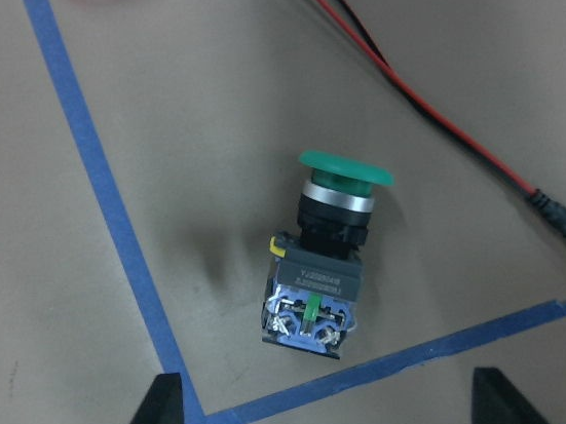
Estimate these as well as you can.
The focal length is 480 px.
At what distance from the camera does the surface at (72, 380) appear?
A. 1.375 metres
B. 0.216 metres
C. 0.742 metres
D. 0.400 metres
B
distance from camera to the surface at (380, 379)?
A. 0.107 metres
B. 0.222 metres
B
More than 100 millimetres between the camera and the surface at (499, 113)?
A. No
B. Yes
B
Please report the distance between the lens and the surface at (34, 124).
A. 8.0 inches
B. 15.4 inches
A
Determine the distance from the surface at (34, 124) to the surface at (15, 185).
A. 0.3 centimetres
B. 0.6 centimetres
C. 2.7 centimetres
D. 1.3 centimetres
C
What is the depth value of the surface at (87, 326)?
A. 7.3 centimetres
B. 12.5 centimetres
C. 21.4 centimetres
C
